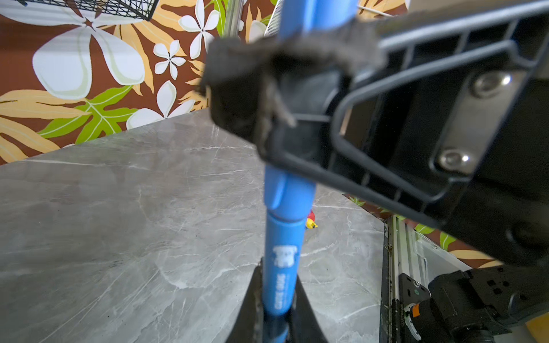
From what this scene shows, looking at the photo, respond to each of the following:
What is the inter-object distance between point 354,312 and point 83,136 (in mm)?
667

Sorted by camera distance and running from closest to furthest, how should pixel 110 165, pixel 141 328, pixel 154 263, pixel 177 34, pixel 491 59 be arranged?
pixel 491 59 → pixel 141 328 → pixel 154 263 → pixel 110 165 → pixel 177 34

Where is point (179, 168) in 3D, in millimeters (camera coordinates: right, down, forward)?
(-227, -1, 468)

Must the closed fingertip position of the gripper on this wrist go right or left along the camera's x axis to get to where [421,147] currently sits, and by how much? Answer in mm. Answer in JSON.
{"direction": "right", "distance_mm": 49}

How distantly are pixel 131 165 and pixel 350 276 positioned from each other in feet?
1.75

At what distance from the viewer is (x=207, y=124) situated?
641 mm

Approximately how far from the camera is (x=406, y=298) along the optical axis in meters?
0.41

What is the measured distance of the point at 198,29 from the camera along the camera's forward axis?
53.6 cm

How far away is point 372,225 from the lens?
1.852ft

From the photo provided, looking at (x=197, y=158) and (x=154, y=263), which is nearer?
(x=154, y=263)

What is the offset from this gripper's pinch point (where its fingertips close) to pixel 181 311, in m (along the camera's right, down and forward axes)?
(-0.134, 0.143, 0.188)

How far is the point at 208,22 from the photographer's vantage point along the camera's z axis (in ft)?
1.80

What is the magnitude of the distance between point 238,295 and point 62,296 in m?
0.23

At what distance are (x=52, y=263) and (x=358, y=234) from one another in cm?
59.9

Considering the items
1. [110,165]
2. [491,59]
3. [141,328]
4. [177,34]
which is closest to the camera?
[491,59]

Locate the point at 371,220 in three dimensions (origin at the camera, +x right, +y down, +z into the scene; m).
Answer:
(0.292, 0.144, 0.579)

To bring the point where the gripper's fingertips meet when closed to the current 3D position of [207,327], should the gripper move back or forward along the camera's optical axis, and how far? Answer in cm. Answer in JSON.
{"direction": "forward", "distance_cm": 18.5}

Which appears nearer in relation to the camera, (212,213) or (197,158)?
(212,213)

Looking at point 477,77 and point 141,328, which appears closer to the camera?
point 477,77

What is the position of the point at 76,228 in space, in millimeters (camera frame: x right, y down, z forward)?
(-316, 89, 309)

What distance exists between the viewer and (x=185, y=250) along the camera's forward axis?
1.122ft

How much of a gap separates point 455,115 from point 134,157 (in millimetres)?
540

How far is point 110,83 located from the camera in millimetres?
421

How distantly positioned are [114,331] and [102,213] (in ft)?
0.60

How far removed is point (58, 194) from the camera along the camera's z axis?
0.34 metres

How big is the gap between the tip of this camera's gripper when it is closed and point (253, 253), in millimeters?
308

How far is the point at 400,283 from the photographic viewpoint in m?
0.44
